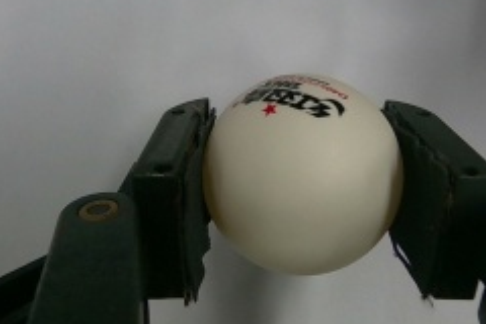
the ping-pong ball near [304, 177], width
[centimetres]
3.3 centimetres.

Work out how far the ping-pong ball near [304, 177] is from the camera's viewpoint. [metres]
0.063 metres.

